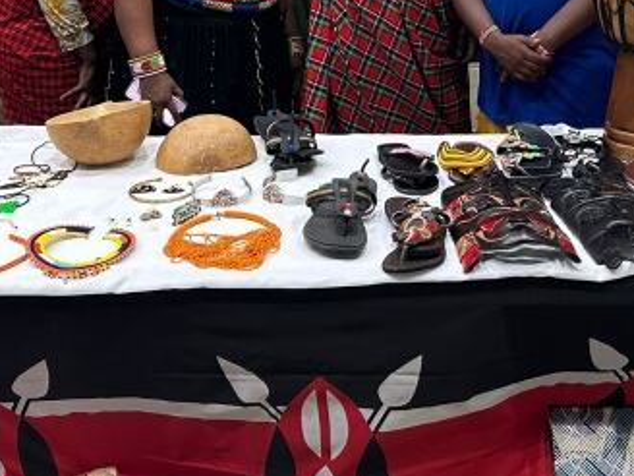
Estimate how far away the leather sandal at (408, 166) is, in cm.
184.9
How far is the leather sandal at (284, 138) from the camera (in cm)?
189.9
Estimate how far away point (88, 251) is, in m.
1.534
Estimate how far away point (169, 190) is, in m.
1.777
